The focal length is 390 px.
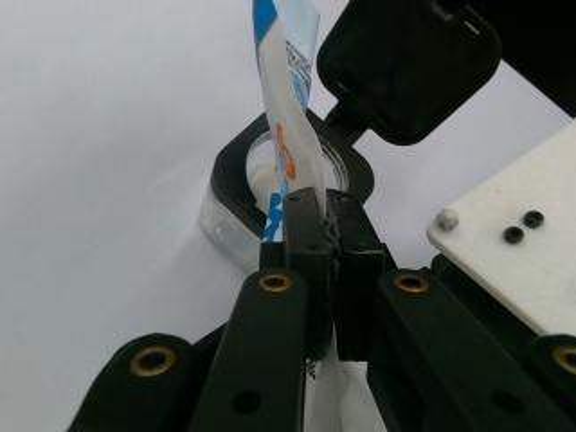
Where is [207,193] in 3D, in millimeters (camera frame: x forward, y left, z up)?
(214, 44, 12)

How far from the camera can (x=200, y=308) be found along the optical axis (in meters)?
0.25

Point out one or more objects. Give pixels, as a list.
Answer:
- white sachet (288,108)
- small clear container (258,193)

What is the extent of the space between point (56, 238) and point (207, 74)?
165 millimetres

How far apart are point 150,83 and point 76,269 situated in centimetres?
14.5

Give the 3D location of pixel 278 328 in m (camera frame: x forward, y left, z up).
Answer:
(0.063, 0.002, -0.018)

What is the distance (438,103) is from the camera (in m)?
0.19

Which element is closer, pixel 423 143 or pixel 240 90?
pixel 240 90

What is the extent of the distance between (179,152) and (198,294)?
0.10m

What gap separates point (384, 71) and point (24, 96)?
23.4 cm

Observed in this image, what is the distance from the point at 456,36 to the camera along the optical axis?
175 millimetres

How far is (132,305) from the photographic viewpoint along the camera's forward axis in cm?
23.5

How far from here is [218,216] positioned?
21.9cm

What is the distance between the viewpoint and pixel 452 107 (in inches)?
7.52

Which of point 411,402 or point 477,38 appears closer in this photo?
point 411,402

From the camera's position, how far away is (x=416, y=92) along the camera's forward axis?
0.643ft

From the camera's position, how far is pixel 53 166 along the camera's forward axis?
0.25 m

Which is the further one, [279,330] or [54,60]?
[54,60]
